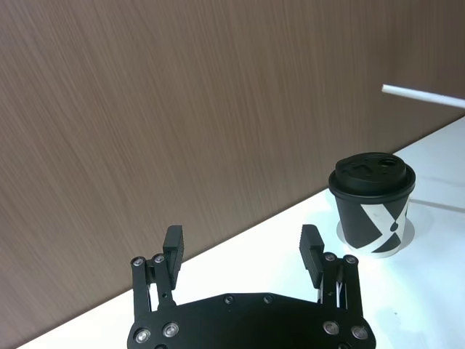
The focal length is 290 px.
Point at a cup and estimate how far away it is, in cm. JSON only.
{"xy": [372, 185], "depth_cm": 28.9}
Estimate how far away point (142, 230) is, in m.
0.384
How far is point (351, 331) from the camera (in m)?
0.115
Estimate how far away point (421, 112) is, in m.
0.556
